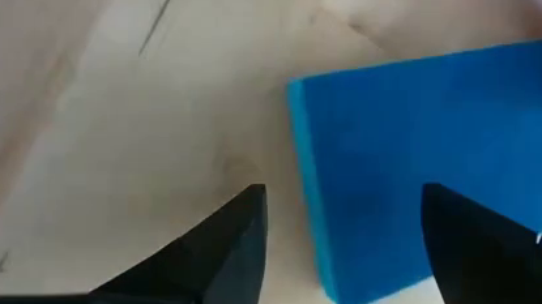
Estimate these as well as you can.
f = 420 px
**Question:** which one closer to camera, point (230, 112) or point (470, 5)? Use a full sentence.
**Answer:** Between point (230, 112) and point (470, 5), the one closer to the camera is point (230, 112).

**Question:** How far into the scene is the flat blue rectangular sponge at (447, 163), counting from the camera? (in mm) No need to be exact. Use a full sentence.
**Answer:** In this image, the depth of the flat blue rectangular sponge at (447, 163) is roughly 118 mm.

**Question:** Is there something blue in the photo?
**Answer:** Yes, there is.

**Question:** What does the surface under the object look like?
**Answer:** Pale, light wood

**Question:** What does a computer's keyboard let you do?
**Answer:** A keyboard lets you type text and enter commands into a computer.

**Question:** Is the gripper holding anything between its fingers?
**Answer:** No, its fingers are apart and nothing is gripped between them.

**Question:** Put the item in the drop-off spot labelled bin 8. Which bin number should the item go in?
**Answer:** The item should go in bin 8.

